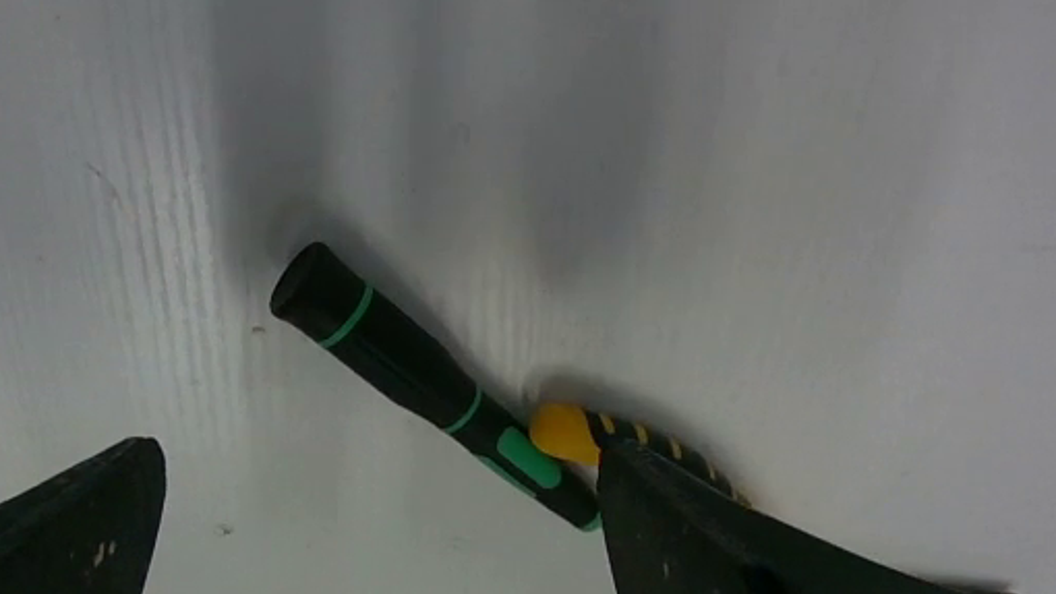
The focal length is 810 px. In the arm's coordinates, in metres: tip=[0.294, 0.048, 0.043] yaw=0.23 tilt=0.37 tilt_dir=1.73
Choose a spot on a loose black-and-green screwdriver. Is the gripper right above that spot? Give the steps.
Loose black-and-green screwdriver: at (425, 383)
Where the gripper would land: (378, 371)
Gap right in the picture ≈ 0.010 m
Gap up in the picture ≈ -0.004 m
Picture right, in the arm's axes = (cos(yaw), sin(yaw)) = (cos(0.23), sin(0.23)) = (0.974, 0.228)
Picture up, in the arm's axes = (-sin(yaw), cos(yaw)) = (-0.228, 0.974)
Move = gap right * picture right + gap up * picture up = 0.010 * (0.974, 0.228) + (-0.004) * (-0.228, 0.974) = (0.011, -0.002) m
Target = tip + move = (0.294, 0.048) + (0.011, -0.002) = (0.305, 0.046) m
Length of the move = sqrt(0.011^2 + (-0.002)^2) = 0.011 m
Lined up (within 0.02 m)? 0.011 < 0.02, so yes
